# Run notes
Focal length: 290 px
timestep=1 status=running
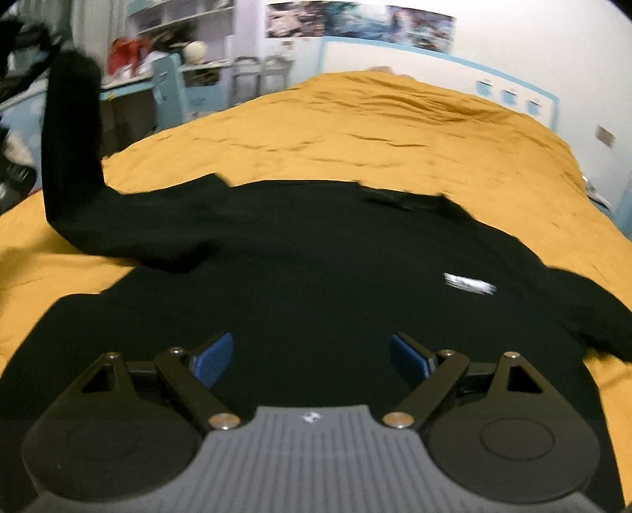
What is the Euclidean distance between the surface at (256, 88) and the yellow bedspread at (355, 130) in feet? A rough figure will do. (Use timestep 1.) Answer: Approximately 4 feet.
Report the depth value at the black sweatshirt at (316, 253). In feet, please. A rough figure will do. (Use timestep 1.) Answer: Approximately 1 foot.
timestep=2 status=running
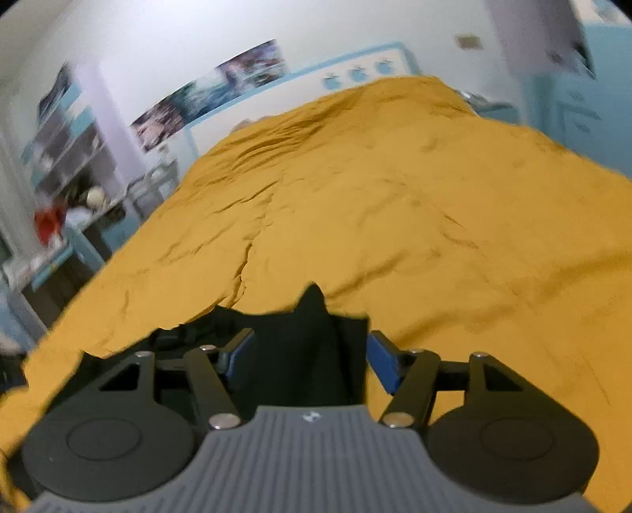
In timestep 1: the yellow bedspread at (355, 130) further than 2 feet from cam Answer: Yes.
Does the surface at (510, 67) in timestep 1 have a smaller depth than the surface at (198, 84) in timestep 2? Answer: Yes.
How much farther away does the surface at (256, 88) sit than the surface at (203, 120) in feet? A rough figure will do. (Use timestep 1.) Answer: Approximately 3 feet.
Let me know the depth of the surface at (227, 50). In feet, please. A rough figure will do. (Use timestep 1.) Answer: Approximately 5 feet.
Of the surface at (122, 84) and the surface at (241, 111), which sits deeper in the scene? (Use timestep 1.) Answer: The surface at (122, 84).
